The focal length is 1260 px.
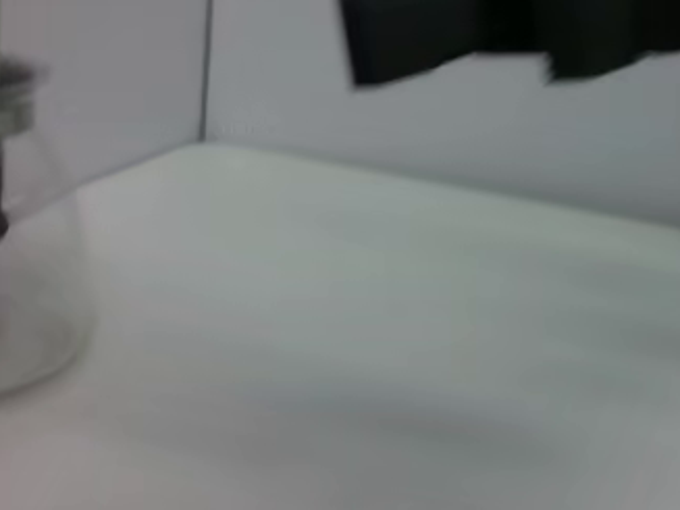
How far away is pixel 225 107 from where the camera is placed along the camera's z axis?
0.861 meters

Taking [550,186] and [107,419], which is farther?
[550,186]

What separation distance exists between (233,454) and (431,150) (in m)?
0.414

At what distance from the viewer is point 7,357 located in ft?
1.574

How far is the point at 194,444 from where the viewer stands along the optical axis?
453mm

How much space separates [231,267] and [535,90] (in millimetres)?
264

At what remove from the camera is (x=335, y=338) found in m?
0.559

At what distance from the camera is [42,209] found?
484 mm

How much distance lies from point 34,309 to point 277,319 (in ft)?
0.393

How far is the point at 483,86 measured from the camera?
80.4 centimetres

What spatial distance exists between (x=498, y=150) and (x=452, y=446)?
377mm

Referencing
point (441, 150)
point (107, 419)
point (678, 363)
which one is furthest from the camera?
point (441, 150)

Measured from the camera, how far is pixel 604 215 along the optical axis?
79.1 centimetres

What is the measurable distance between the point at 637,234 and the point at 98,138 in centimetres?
32.5

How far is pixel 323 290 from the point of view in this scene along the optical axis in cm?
61.5

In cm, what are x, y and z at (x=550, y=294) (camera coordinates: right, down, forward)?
(10.6, 2.0, 63.8)

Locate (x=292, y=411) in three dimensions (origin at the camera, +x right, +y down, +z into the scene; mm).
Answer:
(-18, 60, 485)

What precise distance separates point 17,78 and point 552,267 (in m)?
0.324

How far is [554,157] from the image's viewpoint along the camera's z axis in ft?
2.638

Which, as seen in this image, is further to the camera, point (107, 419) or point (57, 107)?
point (57, 107)

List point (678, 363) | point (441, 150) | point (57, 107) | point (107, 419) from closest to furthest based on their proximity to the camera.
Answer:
1. point (107, 419)
2. point (678, 363)
3. point (57, 107)
4. point (441, 150)

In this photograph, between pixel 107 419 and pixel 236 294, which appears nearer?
pixel 107 419

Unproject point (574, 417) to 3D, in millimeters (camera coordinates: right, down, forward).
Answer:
(94, 65, 503)
